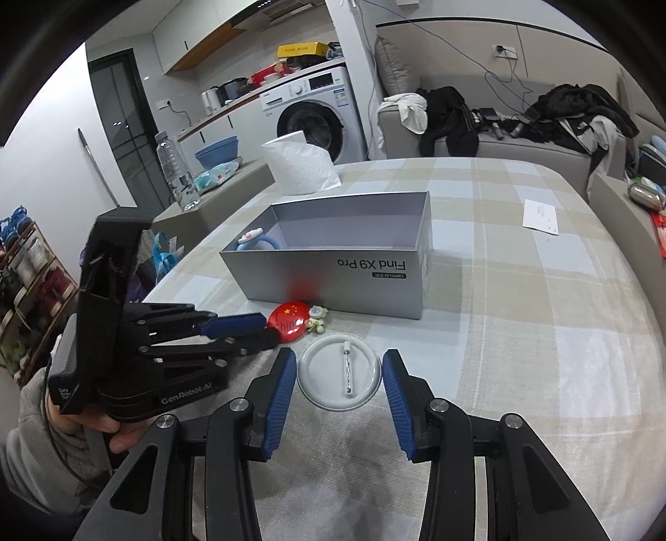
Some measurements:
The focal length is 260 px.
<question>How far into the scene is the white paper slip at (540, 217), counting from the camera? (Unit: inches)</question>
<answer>The depth is 9.6 inches.</answer>
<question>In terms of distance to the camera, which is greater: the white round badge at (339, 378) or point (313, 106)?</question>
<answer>That's point (313, 106).</answer>
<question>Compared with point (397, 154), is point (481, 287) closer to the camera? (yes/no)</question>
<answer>yes</answer>
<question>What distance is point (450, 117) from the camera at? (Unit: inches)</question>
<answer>Point (450, 117) sits about 38.3 inches away.</answer>
